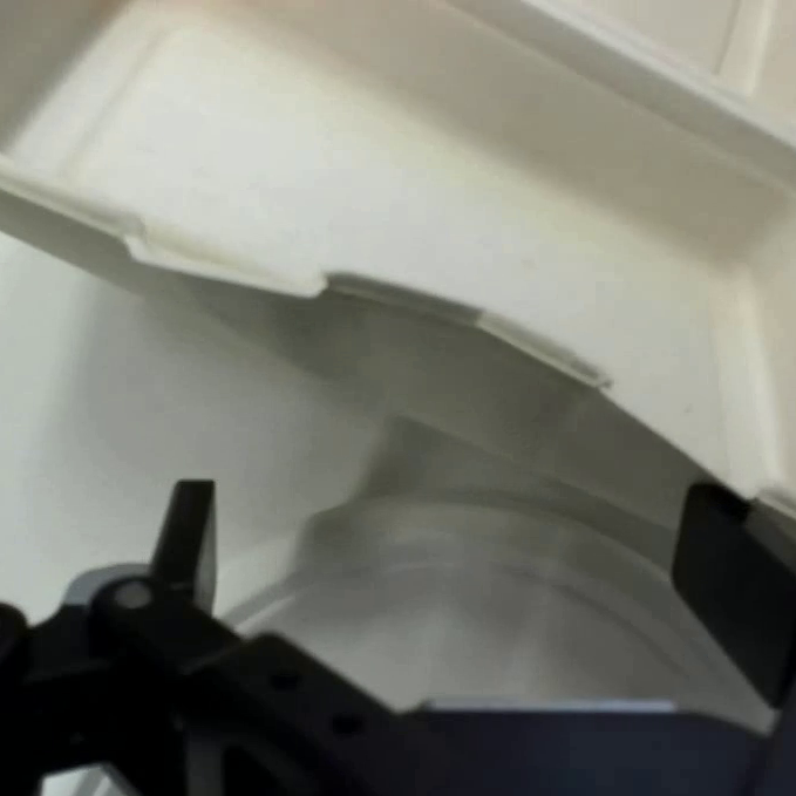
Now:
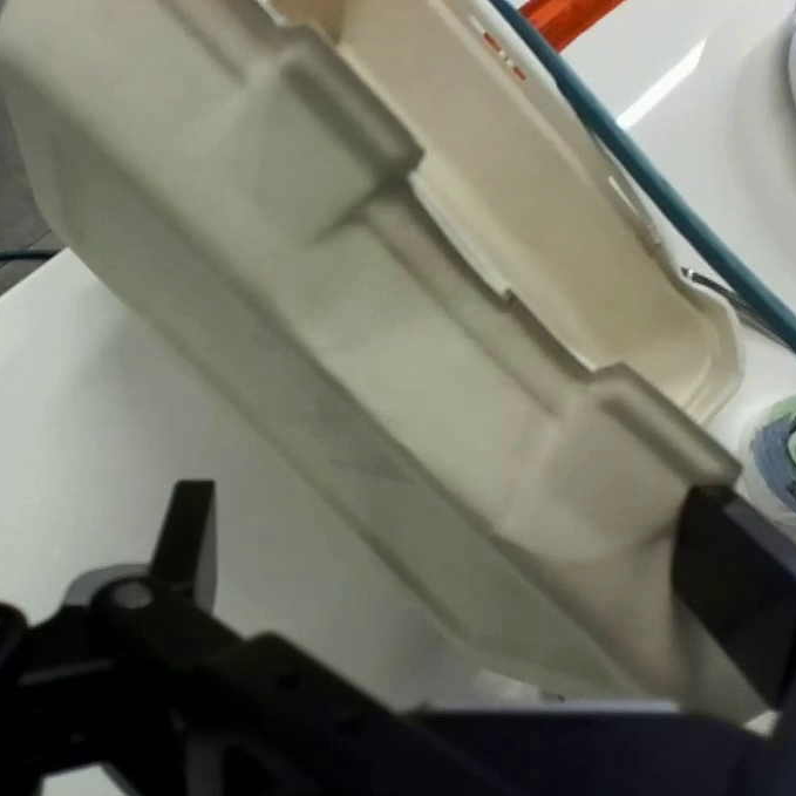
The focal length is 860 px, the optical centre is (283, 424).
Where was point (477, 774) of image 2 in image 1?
on the gripper
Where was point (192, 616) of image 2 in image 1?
on the gripper
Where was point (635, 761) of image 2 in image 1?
on the gripper
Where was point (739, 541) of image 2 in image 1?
on the gripper
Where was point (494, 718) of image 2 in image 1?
on the gripper
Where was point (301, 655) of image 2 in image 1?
on the gripper
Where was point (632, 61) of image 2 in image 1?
out of view
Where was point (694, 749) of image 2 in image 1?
on the gripper
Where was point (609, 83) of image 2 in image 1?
out of view
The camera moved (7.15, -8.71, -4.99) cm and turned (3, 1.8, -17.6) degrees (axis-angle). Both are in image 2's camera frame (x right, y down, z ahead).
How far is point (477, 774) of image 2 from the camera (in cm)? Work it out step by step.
Same point in image 1: it moves with the camera, so can't triangulate
Estimated depth ≈ 7.5 cm
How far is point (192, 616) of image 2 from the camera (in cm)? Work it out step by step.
Same point in image 1: it moves with the camera, so can't triangulate
Estimated depth ≈ 11.0 cm
